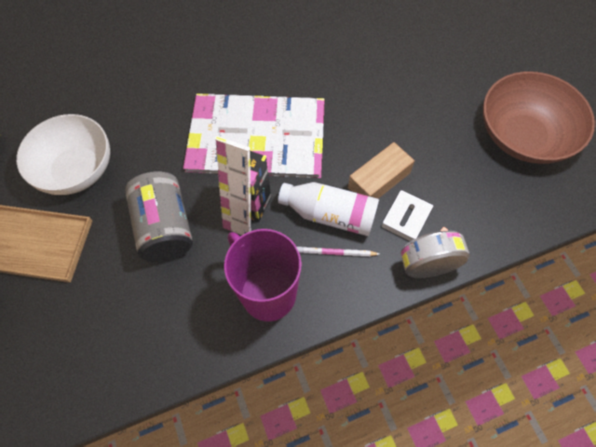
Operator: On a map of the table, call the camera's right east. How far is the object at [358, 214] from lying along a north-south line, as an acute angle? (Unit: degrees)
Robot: ~72°
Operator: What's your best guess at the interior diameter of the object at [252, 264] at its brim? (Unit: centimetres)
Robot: ~8.6 cm
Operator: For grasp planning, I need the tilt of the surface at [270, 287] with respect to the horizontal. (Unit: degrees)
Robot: ~0°
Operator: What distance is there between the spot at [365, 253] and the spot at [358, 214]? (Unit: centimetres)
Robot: ~6.0 cm
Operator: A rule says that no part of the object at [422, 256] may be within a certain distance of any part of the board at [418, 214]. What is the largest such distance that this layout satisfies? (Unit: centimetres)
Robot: ~2.0 cm
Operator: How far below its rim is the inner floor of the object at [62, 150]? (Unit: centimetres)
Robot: ~4.4 cm
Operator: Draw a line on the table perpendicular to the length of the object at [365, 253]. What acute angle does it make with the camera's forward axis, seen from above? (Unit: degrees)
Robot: ~4°
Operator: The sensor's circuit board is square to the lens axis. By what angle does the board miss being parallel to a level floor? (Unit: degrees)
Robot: ~25°
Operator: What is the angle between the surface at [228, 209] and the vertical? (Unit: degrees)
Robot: ~12°
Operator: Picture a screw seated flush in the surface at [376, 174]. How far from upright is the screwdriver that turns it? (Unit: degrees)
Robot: ~0°
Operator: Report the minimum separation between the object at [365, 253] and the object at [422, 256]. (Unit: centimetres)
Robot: ~3.5 cm
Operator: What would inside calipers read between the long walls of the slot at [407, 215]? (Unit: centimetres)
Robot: ~1.0 cm
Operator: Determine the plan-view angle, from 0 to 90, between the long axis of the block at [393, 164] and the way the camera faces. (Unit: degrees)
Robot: ~51°
